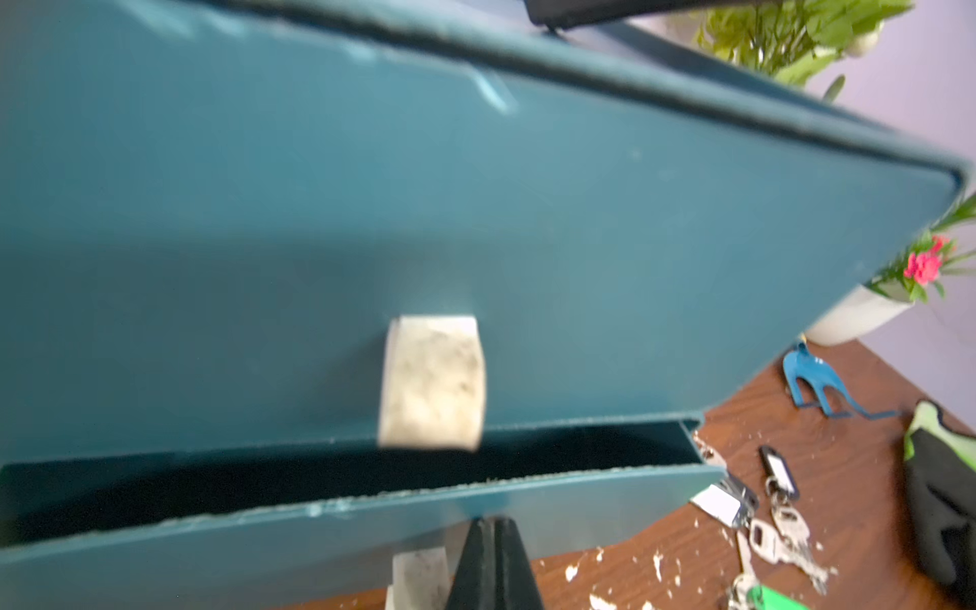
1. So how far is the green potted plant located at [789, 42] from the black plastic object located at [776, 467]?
about 391 millimetres
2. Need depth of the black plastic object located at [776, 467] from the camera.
about 295 millimetres
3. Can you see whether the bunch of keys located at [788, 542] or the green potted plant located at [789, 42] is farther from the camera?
the green potted plant
